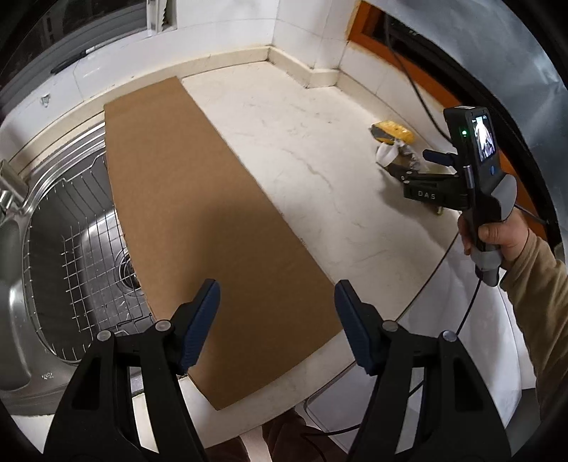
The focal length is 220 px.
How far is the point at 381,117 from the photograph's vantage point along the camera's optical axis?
40.2 cm

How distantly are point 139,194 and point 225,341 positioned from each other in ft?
0.703

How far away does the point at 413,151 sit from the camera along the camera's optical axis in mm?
337

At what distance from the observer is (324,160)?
32.1cm

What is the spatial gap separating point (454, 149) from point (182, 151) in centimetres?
48.3

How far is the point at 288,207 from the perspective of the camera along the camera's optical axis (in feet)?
0.906

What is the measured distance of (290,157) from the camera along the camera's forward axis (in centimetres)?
31.1

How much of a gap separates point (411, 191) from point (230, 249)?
256mm

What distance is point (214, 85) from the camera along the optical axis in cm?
37.3

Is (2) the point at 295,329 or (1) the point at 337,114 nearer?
(2) the point at 295,329

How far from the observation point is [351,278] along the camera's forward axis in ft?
0.829

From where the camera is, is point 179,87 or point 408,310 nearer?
point 408,310

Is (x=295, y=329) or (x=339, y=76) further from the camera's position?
(x=339, y=76)

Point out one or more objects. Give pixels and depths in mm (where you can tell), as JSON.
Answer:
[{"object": "cardboard sheet", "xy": [213, 220], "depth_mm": 250}, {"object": "sink", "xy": [64, 249]}]

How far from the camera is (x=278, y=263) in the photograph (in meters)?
0.243

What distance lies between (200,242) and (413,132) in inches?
17.48

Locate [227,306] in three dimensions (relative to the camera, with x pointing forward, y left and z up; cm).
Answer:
(21.4, 5.5, -7.6)

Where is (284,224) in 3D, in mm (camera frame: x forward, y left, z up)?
(263, -5, 11)
